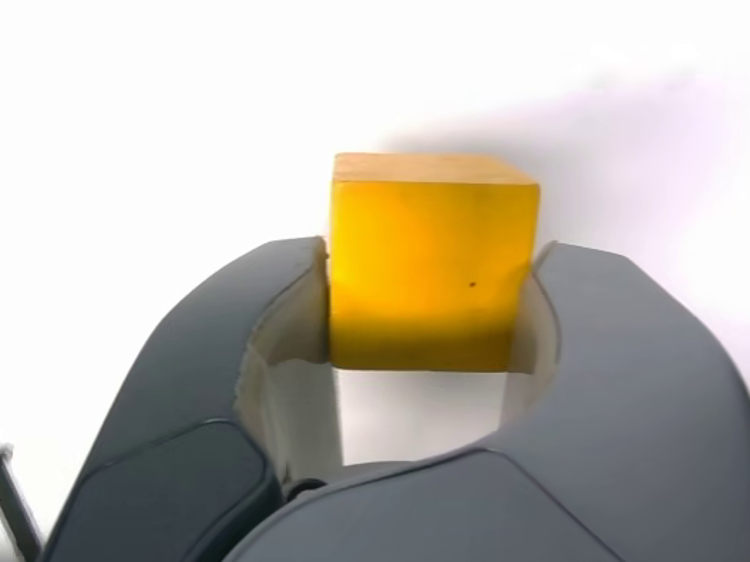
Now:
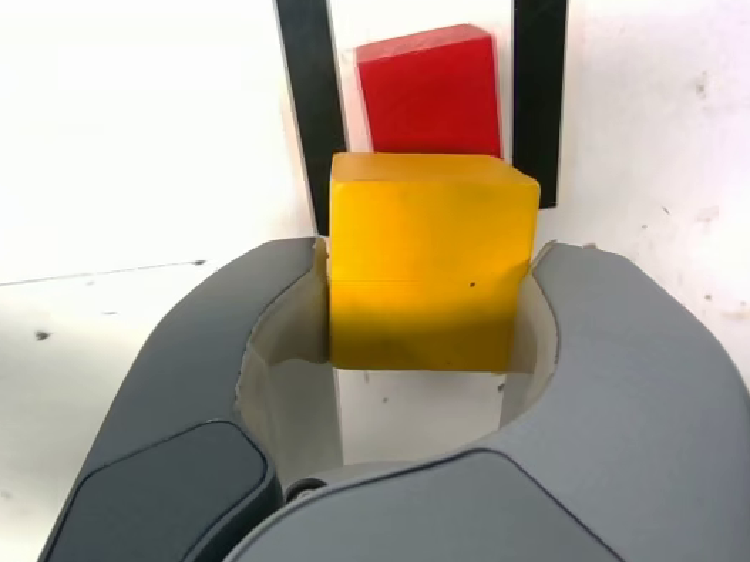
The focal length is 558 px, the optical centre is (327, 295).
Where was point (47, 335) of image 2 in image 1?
out of view
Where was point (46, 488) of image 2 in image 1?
out of view
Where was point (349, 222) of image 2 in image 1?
moved
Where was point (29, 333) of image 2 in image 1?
out of view
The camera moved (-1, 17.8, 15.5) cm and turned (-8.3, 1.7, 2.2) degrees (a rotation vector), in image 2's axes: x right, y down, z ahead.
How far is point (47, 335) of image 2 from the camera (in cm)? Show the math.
Same point in image 1: out of view, so can't triangulate
Depth by eye ≈ 26.3 cm
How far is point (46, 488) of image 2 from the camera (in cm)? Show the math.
Same point in image 1: out of view, so can't triangulate
Depth by eye ≈ 32.1 cm
